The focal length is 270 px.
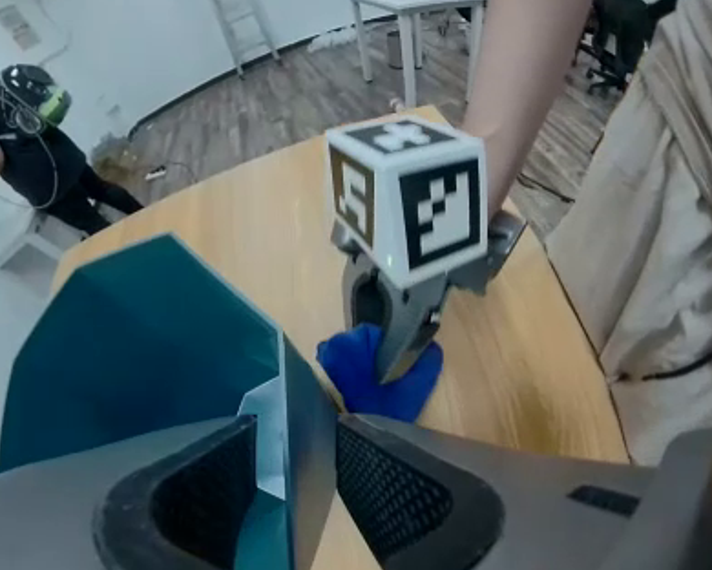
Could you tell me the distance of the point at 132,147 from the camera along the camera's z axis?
250.6cm

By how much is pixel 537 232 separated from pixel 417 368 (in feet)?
4.614

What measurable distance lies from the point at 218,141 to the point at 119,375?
2626 millimetres

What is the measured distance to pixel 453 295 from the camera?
406 millimetres

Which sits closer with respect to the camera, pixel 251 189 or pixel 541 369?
pixel 541 369

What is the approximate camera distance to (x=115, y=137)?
2.201m

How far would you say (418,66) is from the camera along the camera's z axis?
2.222m

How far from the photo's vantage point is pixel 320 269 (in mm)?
450

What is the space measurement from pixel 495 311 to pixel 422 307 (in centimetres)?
26.3

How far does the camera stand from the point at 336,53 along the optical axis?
2.650 m

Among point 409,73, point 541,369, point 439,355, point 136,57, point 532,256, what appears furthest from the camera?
point 136,57

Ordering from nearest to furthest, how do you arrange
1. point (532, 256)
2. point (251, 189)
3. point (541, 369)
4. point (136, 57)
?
1. point (541, 369)
2. point (532, 256)
3. point (251, 189)
4. point (136, 57)

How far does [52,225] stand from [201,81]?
2650 mm

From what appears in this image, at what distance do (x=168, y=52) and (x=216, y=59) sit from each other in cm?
61.1

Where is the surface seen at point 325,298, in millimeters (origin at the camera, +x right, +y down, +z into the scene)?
(-46, 21, 425)

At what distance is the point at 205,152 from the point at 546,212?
8.497ft

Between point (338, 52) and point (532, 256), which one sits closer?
point (532, 256)

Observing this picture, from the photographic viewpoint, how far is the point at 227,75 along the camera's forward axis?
2844 millimetres

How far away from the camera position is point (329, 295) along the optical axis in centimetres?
42.7

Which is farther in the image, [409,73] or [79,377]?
[409,73]

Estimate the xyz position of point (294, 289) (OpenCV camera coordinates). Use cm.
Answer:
(-9.8, 0.8, 43.9)

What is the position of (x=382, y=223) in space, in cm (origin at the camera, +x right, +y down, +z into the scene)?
(1.3, -3.0, 13.4)

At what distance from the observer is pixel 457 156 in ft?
0.421
